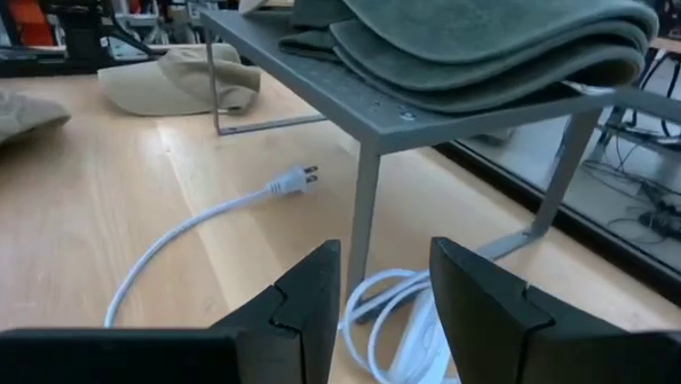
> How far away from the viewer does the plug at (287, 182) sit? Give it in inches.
13.9 in.
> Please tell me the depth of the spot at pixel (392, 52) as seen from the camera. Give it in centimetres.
21.8 cm.
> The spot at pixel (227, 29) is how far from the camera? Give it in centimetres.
32.9 cm.
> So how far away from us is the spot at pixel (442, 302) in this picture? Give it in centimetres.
9.4 cm.
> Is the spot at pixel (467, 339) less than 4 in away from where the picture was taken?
Yes.
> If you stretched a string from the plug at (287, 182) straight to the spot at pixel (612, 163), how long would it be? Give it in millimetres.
2723 mm.
